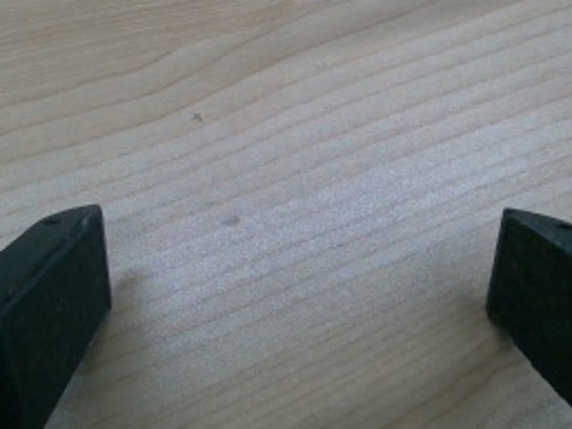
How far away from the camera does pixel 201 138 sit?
12.1 centimetres

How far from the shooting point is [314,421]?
0.09 m

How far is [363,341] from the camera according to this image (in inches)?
3.94

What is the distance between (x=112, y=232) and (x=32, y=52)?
64 millimetres

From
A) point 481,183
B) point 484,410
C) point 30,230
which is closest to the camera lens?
point 30,230

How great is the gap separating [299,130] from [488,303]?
2.35 inches

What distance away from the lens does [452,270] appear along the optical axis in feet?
0.36

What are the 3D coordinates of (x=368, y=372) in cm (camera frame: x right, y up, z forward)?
(1.6, -3.2, 9.7)

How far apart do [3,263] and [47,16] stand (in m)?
0.10

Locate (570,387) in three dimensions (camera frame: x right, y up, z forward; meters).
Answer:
(0.042, -0.026, 0.074)

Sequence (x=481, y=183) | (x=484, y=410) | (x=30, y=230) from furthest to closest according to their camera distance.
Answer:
(x=481, y=183) > (x=484, y=410) > (x=30, y=230)

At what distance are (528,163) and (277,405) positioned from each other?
85 mm

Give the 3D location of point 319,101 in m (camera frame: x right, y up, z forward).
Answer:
(0.009, 0.030, 0.128)

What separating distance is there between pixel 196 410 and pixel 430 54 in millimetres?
112

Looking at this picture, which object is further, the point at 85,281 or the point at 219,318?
the point at 219,318

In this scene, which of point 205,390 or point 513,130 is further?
point 513,130

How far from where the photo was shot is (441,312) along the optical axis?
4.10 inches

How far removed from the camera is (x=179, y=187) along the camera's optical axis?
11.4cm

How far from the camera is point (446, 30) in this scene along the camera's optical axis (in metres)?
0.14

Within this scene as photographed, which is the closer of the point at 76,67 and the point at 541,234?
the point at 541,234

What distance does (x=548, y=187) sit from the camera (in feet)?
0.39

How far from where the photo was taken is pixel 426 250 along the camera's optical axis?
0.11 m
